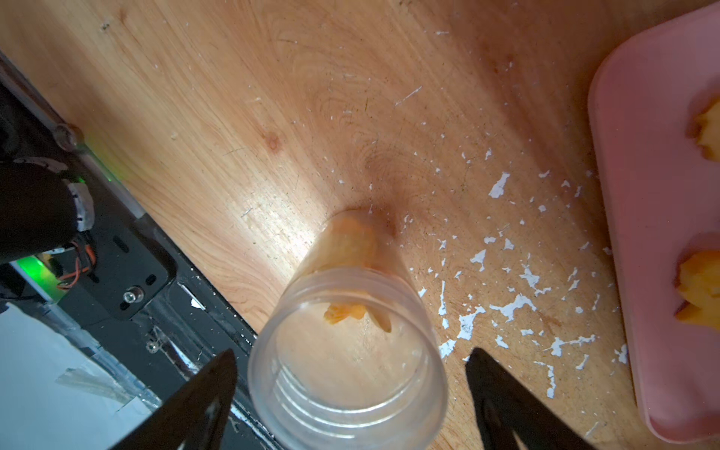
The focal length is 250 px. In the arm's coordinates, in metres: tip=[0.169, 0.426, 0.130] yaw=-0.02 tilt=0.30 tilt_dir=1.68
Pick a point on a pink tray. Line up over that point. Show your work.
Pink tray: at (633, 110)
Spot straight below the gripper: (359, 261)
Offset right in the picture ≈ 0.189 m
Offset up in the picture ≈ 0.108 m
Picture right, in the arm's axes = (cos(yaw), sin(yaw)) = (cos(-0.02), sin(-0.02)) = (1.000, -0.020)
Picture up, in the arm's axes = (-sin(yaw), cos(yaw)) = (0.020, 1.000)
Move = offset right × picture right + offset up × picture up = 0.189 × (1.000, -0.020) + 0.108 × (0.020, 1.000) = (0.191, 0.104) m
Goal = tip + move = (0.169, 0.426) + (0.191, 0.104) = (0.360, 0.530) m
Length of the move = √(0.191² + 0.104²) = 0.217 m
Lined up already (within 0.02 m)? 0.217 ≥ 0.02, so no
